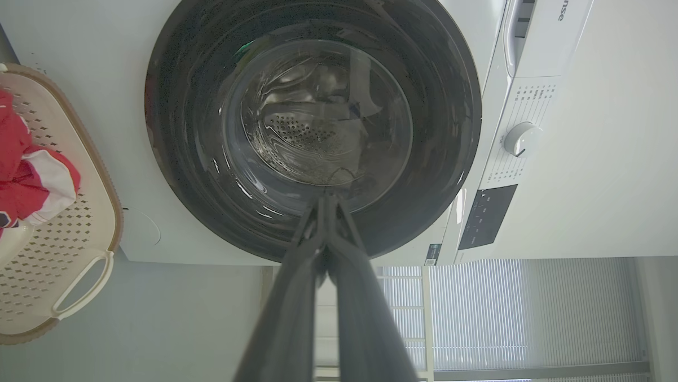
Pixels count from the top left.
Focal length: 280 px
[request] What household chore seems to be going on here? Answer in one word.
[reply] Laundry
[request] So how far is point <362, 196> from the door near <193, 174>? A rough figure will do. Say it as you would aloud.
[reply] Two hundred ninety millimetres
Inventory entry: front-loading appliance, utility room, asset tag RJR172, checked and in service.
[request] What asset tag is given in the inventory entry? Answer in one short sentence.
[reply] The asset tag is RJR172.
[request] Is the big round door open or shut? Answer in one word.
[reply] Shut
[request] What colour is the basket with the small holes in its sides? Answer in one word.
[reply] Cream
